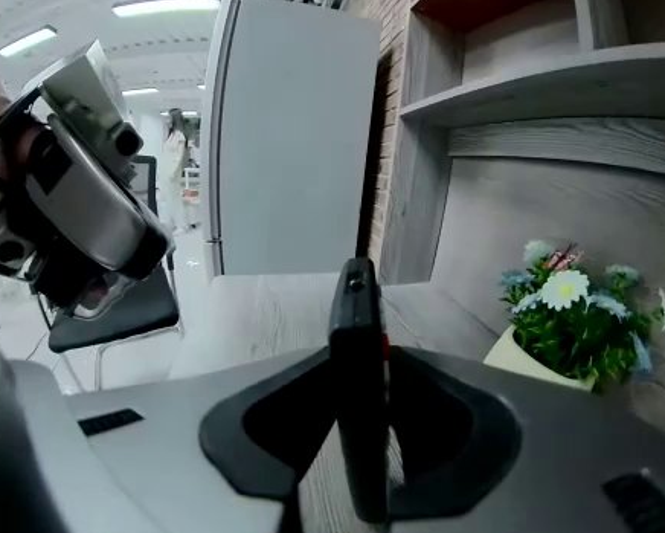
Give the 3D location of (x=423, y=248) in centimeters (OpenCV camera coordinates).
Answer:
(18.5, -3.5, 44.8)

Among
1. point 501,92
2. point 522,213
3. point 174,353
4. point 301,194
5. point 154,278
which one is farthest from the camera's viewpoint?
point 174,353

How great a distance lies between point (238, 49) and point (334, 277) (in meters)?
0.74

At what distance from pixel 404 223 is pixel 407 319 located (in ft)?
0.58

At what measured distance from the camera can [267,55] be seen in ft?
1.77

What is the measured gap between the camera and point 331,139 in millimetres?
690

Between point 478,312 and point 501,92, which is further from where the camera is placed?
point 478,312

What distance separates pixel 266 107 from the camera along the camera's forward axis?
0.61 metres

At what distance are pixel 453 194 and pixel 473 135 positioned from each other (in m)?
0.12

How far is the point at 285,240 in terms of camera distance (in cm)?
80.2

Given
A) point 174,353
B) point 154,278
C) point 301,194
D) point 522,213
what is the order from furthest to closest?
point 174,353 → point 154,278 → point 301,194 → point 522,213

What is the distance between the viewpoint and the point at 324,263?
869mm

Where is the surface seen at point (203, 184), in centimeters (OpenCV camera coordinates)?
(-41.6, -25.0, 67.1)

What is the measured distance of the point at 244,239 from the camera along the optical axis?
30.41 inches

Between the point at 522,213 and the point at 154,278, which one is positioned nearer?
the point at 522,213

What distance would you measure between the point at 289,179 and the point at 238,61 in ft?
1.35

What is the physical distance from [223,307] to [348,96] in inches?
27.96

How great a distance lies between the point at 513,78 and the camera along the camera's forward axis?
0.13 m

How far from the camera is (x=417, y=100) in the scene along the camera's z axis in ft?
1.06

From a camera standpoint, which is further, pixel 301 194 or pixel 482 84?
pixel 301 194

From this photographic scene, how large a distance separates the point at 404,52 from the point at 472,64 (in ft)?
0.45

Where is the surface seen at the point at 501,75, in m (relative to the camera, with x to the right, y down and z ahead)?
(0.154, -0.176, 0.137)

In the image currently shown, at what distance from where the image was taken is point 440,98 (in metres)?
0.23
